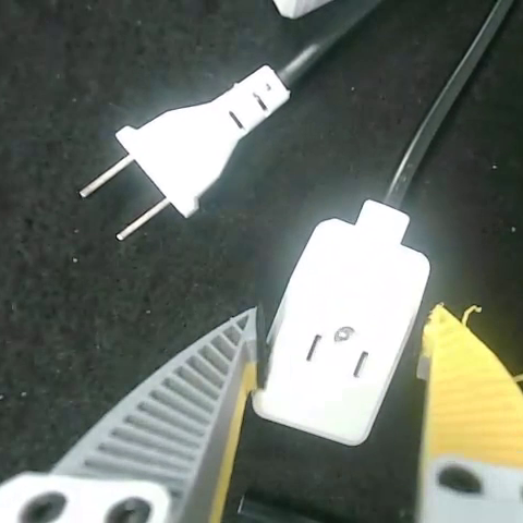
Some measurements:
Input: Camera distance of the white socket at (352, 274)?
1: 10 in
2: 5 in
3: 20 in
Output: 2
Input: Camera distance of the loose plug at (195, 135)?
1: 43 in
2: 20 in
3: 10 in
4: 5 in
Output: 4
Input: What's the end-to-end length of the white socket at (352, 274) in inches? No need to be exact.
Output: 2 in
